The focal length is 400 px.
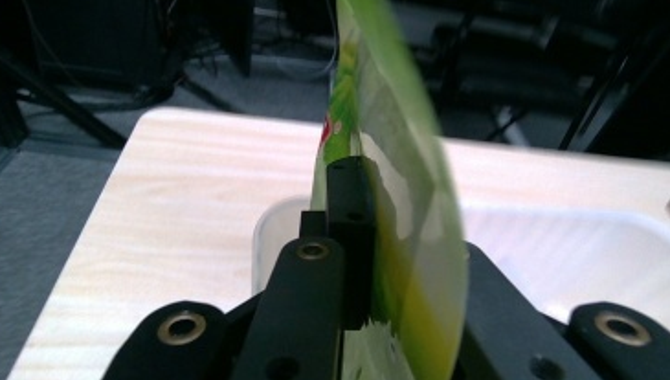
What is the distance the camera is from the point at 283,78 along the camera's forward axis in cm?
165.1

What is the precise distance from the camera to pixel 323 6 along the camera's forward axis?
5.711 feet

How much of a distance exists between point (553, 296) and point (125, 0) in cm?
129.1

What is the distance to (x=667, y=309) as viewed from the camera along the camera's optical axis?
0.222 metres

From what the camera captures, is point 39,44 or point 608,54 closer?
point 39,44

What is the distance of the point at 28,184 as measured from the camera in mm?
1040

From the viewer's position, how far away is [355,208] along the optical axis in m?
0.088

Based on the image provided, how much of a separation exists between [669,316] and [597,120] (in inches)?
58.53

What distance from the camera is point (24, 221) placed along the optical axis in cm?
96.1

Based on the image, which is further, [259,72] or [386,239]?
[259,72]

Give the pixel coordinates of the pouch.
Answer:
[402,182]

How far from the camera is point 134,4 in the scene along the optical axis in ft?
3.744

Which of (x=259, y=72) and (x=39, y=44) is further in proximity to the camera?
(x=259, y=72)

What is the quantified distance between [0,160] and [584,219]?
1.365 m

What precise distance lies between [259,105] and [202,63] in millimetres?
348

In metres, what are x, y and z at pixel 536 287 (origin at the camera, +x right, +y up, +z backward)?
(0.135, -0.065, -0.267)

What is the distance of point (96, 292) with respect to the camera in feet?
0.768

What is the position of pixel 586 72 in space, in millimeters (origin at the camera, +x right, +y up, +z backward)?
(772, 361, -1220)
